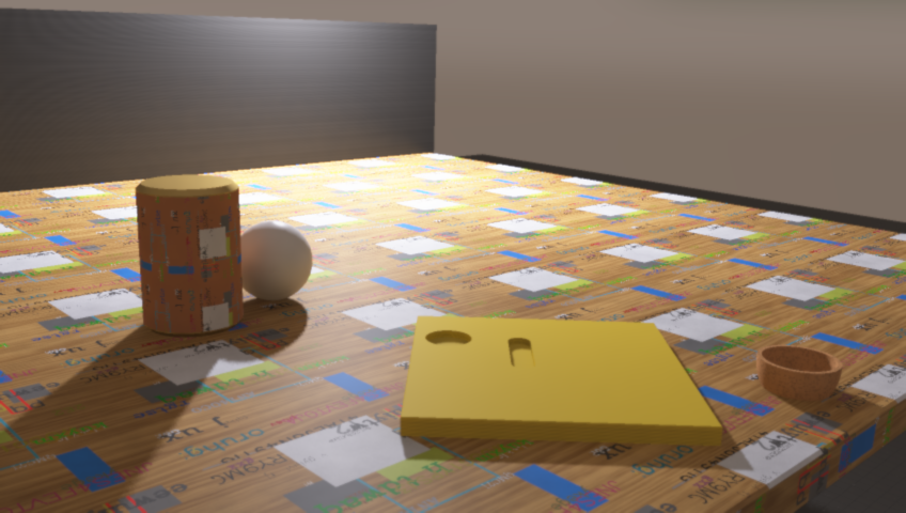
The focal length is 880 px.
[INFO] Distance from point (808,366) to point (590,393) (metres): 0.172
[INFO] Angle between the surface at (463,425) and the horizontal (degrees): 90
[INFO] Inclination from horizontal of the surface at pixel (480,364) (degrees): 0
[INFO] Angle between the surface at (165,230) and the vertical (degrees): 0
